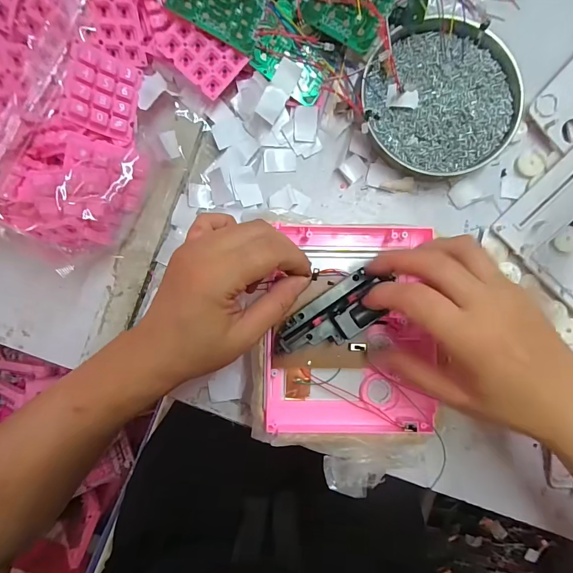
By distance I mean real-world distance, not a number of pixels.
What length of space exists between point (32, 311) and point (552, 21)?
21.47 inches

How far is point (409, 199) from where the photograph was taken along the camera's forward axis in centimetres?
33.0

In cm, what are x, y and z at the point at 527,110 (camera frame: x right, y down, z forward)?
(21.5, -15.7, 32.8)

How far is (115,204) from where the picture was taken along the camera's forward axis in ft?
0.91

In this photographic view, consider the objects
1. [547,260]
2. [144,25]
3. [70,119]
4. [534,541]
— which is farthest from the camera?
[534,541]

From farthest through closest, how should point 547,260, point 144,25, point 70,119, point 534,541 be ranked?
point 534,541 → point 547,260 → point 144,25 → point 70,119

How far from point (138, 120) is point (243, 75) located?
0.334 feet

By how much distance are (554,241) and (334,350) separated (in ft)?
0.76

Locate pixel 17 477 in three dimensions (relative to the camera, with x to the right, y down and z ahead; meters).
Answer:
(-0.169, 0.120, 0.216)

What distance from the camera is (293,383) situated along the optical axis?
0.939 ft

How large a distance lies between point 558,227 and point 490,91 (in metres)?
0.13

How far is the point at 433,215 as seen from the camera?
0.33 metres

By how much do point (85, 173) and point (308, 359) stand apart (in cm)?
21.3

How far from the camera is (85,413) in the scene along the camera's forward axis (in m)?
0.22

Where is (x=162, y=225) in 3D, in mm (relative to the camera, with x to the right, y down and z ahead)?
(-109, -53, 312)

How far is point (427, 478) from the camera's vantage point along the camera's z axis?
1.030 ft

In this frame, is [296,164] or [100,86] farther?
[296,164]

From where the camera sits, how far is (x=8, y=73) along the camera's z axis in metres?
0.26

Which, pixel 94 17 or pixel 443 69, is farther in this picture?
pixel 443 69

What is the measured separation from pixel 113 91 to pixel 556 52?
39.6 centimetres

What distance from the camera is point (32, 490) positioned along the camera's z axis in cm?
23.2

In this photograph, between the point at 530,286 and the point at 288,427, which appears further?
the point at 530,286

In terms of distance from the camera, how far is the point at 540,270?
32.7 cm
